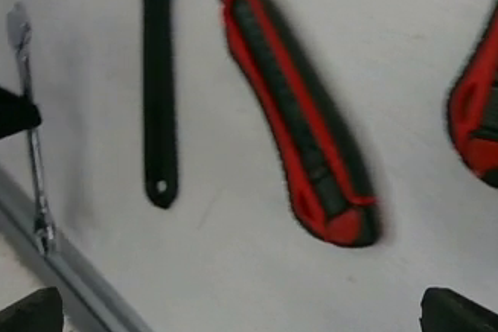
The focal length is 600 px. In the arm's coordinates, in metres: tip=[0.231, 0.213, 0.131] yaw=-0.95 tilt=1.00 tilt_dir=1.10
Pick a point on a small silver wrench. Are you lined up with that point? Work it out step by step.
Small silver wrench: pixel (17, 20)
Where the gripper would land, going straight down: (431, 259)
Error right in the picture: about -0.286 m
Error up in the picture: about 0.159 m
Picture right, in the arm's axes = (cos(yaw), sin(yaw)) = (cos(-0.95), sin(-0.95)) = (0.582, -0.813)
Picture up, in the arm's axes = (-sin(yaw), cos(yaw)) = (0.813, 0.582)
Move = error right * picture right + error up * picture up = -0.286 * (0.582, -0.813) + 0.159 * (0.813, 0.582) = (-0.037, 0.325) m
Goal = tip + move = (0.231, 0.213) + (-0.037, 0.325) = (0.194, 0.538) m
Length of the move = sqrt((-0.037)^2 + 0.325^2) = 0.327 m
Lined up (within 0.02 m)? 0.327 >= 0.02, so no
